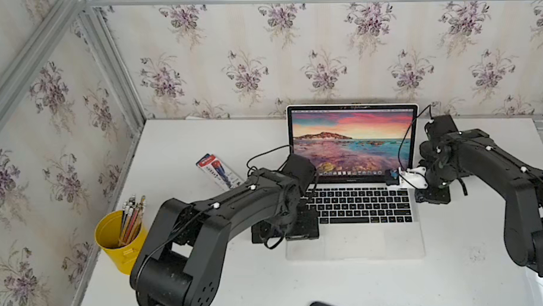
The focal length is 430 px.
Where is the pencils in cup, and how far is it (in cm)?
(132, 215), 84.0 cm
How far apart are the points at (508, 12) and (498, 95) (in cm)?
25.6
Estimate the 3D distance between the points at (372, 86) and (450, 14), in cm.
26.9
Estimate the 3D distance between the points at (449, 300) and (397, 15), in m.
0.66
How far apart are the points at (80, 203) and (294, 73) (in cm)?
60.5
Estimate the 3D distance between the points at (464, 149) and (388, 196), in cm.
31.4
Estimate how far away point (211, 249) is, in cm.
52.2
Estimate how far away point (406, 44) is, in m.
1.11
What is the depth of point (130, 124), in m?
1.22
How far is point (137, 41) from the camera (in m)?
1.08
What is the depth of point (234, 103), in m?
1.23
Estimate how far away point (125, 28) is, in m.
1.06
